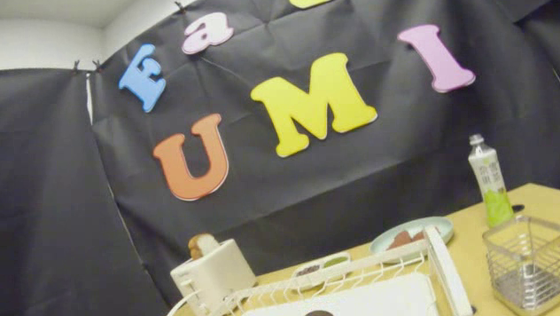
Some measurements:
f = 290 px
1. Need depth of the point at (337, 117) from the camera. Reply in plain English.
Roughly 35.2 inches from the viewpoint.
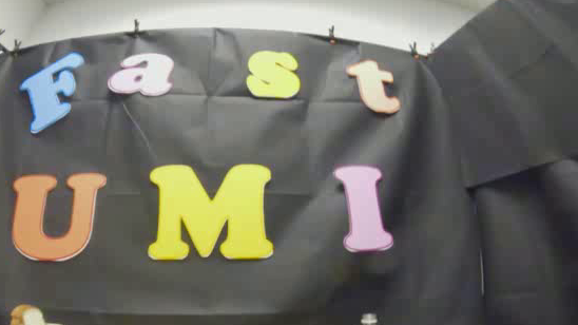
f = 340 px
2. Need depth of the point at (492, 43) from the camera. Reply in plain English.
Roughly 42.6 inches from the viewpoint.
